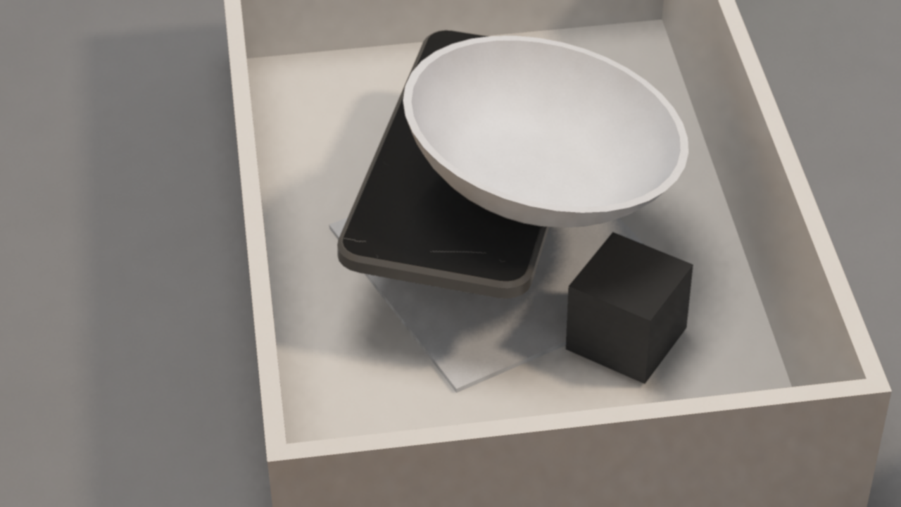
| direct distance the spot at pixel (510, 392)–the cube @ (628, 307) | 56 millimeters |
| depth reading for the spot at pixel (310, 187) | 814 millimeters |
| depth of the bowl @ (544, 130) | 768 millimeters |
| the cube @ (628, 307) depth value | 712 millimeters |
